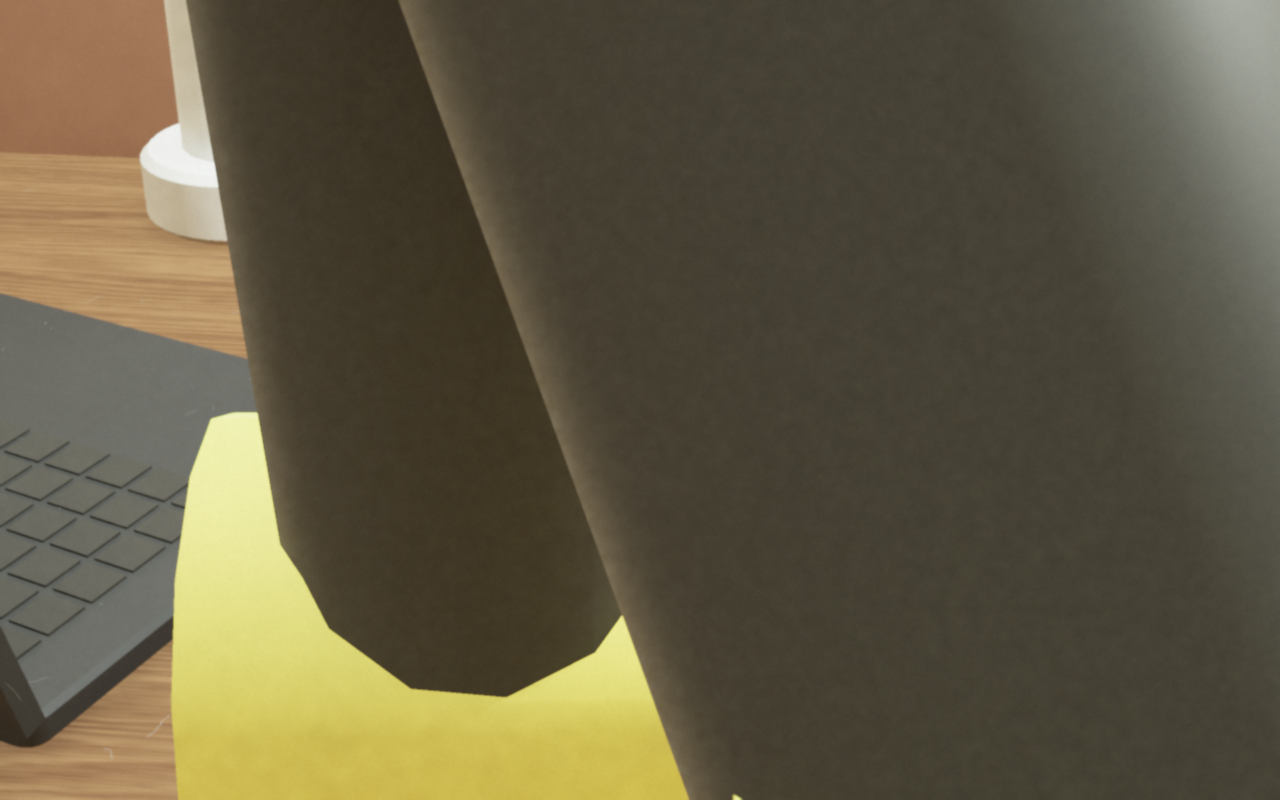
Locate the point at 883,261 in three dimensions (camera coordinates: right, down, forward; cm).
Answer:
(1.8, -1.0, 12.2)

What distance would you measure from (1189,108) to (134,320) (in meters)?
0.662

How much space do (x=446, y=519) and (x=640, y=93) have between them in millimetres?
156

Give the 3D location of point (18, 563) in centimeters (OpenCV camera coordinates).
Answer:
(-20.2, 5.3, 55.0)

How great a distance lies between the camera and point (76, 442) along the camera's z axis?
61.8 cm

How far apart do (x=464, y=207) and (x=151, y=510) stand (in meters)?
0.379

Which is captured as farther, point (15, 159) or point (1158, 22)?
point (15, 159)

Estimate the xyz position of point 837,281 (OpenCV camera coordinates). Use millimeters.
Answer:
(14, -9, 123)

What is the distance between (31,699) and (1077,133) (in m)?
0.424

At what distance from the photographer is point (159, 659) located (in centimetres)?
52.6

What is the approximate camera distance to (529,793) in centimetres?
31.1

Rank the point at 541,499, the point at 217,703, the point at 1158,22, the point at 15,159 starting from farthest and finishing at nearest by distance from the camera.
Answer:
the point at 15,159, the point at 217,703, the point at 541,499, the point at 1158,22

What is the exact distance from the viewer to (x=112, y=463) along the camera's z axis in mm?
604

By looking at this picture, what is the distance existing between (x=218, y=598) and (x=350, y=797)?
1.72 inches

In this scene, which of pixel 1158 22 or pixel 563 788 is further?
pixel 563 788

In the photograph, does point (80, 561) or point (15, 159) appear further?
point (15, 159)

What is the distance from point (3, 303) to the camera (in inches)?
28.28

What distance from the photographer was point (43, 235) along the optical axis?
0.811m

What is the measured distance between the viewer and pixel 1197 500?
0.120m

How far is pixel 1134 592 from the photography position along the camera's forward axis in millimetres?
119

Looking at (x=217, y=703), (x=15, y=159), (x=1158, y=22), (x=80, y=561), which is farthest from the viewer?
(x=15, y=159)

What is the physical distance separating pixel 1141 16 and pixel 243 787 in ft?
0.773

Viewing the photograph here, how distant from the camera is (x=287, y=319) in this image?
0.257m
